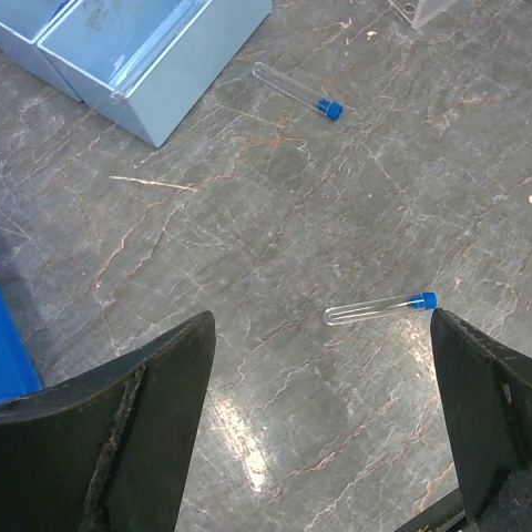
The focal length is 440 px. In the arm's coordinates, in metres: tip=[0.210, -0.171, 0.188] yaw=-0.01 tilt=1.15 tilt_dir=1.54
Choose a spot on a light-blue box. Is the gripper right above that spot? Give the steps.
Light-blue box: at (174, 44)
Spot straight below the gripper: (313, 357)
Error right in the image ≈ -0.097 m
Error up in the image ≈ 0.202 m
Image right, in the arm's axes = (cos(yaw), sin(yaw)) = (cos(-0.01), sin(-0.01)) = (1.000, -0.010)
Image up, in the arm's axes = (-sin(yaw), cos(yaw)) = (0.010, 1.000)
Move = error right * image right + error up * image up = -0.097 * (1.000, -0.010) + 0.202 * (0.010, 1.000) = (-0.095, 0.203) m
Target = tip + move = (0.210, -0.171) + (-0.095, 0.203) = (0.115, 0.032) m
Distance to move = sqrt((-0.095)^2 + 0.203^2) = 0.224 m
Lined up (within 0.02 m)? 0.224 >= 0.02, so no
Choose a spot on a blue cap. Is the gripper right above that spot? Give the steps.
Blue cap: at (329, 108)
Spot straight below the gripper: (313, 357)
Error right in the image ≈ 0.012 m
Error up in the image ≈ 0.200 m
Image right, in the arm's axes = (cos(yaw), sin(yaw)) = (cos(-0.01), sin(-0.01)) = (1.000, -0.010)
Image up, in the arm's axes = (-sin(yaw), cos(yaw)) = (0.010, 1.000)
Move = error right * image right + error up * image up = 0.012 * (1.000, -0.010) + 0.200 * (0.010, 1.000) = (0.014, 0.200) m
Target = tip + move = (0.210, -0.171) + (0.014, 0.200) = (0.224, 0.029) m
Distance to move = sqrt(0.014^2 + 0.200^2) = 0.200 m
Lined up (within 0.02 m)? 0.200 >= 0.02, so no
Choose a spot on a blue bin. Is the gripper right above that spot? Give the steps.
Blue bin: at (2, 376)
Spot straight below the gripper: (313, 357)
Error right in the image ≈ -0.196 m
Error up in the image ≈ -0.014 m
Image right, in the arm's axes = (cos(yaw), sin(yaw)) = (cos(-0.01), sin(-0.01)) = (1.000, -0.010)
Image up, in the arm's axes = (-sin(yaw), cos(yaw)) = (0.010, 1.000)
Move = error right * image right + error up * image up = -0.196 * (1.000, -0.010) + (-0.014) * (0.010, 1.000) = (-0.196, -0.012) m
Target = tip + move = (0.210, -0.171) + (-0.196, -0.012) = (0.014, -0.183) m
Distance to move = sqrt((-0.196)^2 + (-0.012)^2) = 0.196 m
Lined up (within 0.02 m)? 0.196 >= 0.02, so no
